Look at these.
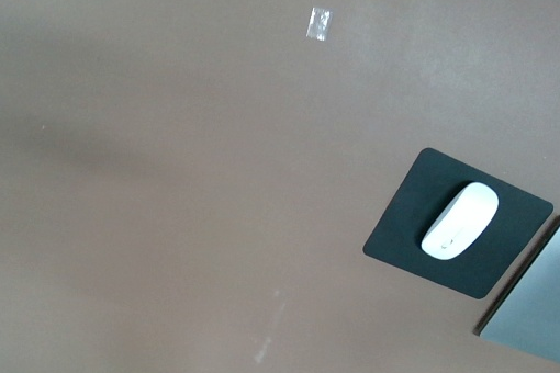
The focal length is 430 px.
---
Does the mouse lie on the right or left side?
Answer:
Right.
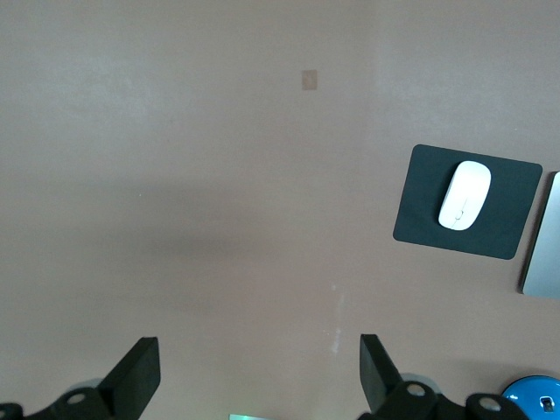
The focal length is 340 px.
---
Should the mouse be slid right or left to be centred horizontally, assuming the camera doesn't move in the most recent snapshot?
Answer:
Left.
